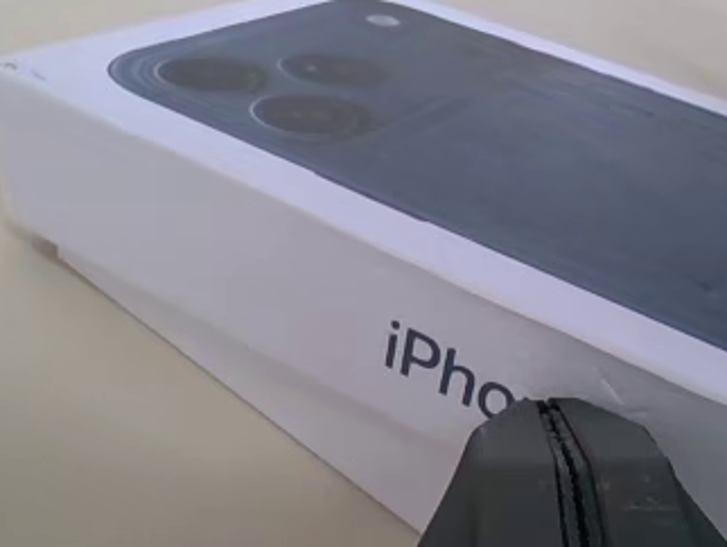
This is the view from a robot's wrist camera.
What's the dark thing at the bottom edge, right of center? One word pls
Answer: Gripper
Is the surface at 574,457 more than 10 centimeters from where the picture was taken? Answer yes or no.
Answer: No
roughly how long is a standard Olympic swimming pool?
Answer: An Olympic swimming pool is 50 meters long.
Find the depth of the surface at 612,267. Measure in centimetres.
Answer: Around 10.5 centimeters
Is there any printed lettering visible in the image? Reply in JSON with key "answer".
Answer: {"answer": "yes"}
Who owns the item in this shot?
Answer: I can't tell from the photo who owns it.
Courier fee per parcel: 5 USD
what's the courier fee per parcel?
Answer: 5 USD per parcel
